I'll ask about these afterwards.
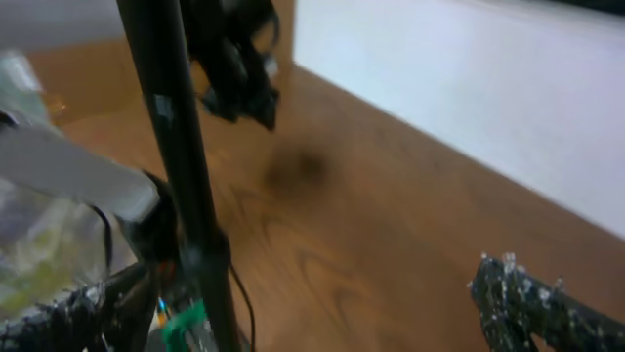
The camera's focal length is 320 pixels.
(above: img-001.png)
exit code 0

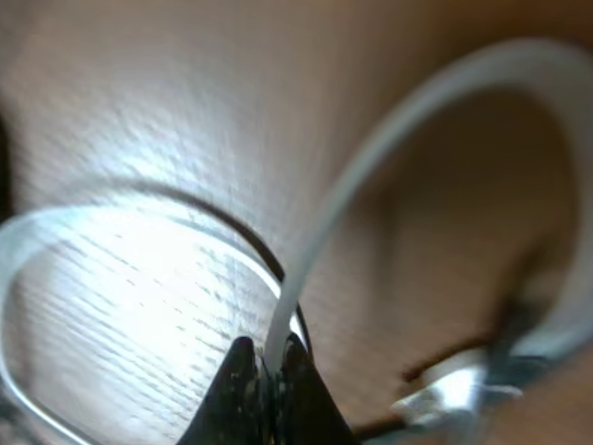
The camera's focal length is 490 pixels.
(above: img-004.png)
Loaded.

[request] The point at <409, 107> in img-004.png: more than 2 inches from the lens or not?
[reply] Yes.
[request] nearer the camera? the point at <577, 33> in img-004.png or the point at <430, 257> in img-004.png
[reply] The point at <577, 33> in img-004.png.
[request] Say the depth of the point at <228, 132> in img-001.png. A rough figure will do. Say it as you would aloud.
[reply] Thirty-five inches.
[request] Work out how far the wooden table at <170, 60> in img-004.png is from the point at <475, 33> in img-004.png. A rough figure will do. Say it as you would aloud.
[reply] Three inches.
